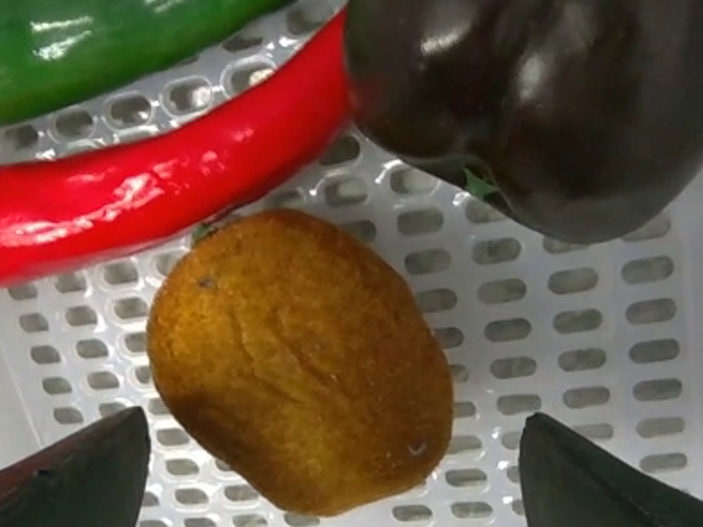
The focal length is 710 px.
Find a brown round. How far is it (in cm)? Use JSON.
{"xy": [304, 362], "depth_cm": 13.1}
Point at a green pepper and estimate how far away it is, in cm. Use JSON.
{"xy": [54, 13], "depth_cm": 13.8}
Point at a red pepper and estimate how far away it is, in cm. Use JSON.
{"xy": [106, 195], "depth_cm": 14.7}
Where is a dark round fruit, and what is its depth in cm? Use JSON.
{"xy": [572, 58], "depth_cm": 9.2}
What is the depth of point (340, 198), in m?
0.16
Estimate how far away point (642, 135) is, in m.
0.10
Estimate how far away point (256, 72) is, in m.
0.16
